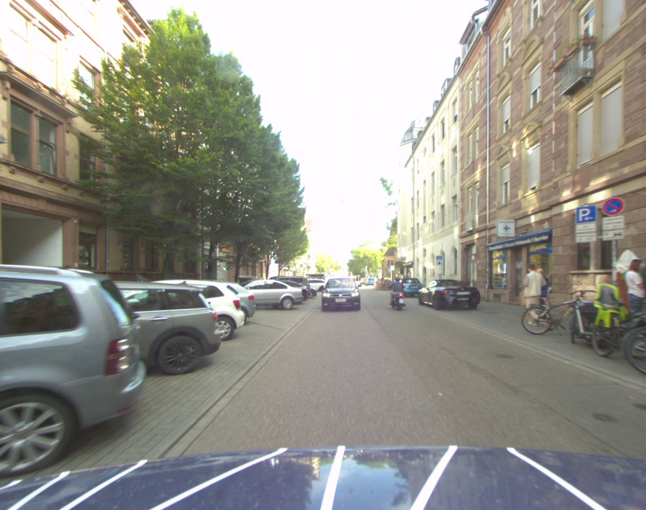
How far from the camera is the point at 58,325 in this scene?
276 cm

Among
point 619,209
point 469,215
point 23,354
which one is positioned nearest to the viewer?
point 23,354

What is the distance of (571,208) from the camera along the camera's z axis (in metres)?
11.1

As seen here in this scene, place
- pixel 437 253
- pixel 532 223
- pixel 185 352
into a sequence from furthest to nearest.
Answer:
pixel 437 253 > pixel 532 223 > pixel 185 352

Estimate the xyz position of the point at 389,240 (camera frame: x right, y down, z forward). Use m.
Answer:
(12.58, -2.47, 60.33)

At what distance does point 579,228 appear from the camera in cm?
792

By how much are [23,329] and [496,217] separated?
1887 cm

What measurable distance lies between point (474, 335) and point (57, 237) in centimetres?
1710

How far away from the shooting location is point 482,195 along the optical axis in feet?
61.7

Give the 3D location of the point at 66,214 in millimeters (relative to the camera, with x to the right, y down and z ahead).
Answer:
(-10832, -1661, 14974)

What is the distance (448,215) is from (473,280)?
7.07 m

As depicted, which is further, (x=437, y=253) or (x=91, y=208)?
(x=437, y=253)

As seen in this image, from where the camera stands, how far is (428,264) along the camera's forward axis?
3110 cm

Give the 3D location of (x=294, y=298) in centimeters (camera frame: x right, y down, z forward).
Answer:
(-130, 217, 1612)

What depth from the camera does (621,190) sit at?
29.9ft

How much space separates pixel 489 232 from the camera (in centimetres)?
1793

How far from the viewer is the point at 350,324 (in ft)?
38.2

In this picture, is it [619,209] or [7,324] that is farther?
[619,209]

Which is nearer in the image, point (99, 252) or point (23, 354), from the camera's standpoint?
point (23, 354)

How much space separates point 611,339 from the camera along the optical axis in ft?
18.5

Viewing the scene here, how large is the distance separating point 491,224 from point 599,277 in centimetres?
832

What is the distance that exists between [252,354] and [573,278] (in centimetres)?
1096

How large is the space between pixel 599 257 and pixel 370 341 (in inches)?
313
